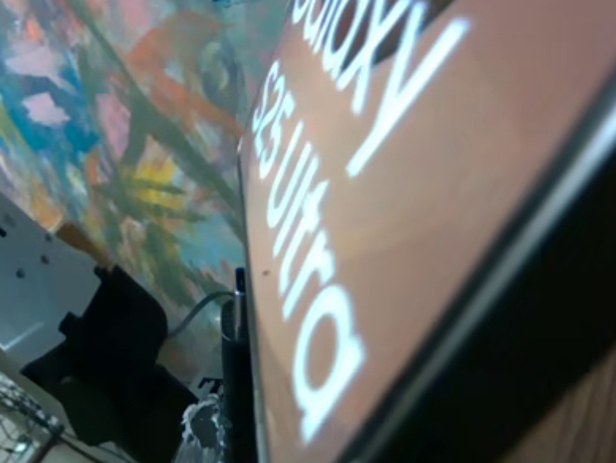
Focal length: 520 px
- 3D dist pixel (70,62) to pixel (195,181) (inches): 14.6
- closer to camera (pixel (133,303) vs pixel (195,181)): pixel (133,303)
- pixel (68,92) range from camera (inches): 44.3
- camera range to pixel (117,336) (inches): 12.6
